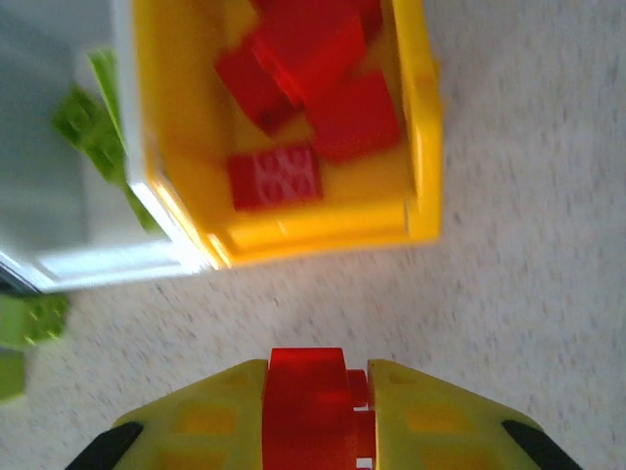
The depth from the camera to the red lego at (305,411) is 2.9 in.
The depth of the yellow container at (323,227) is 7.2 in.
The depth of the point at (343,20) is 6.2 in.
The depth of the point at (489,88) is 8.0 in.
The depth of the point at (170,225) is 7.2 in.
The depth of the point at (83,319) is 10.5 in.
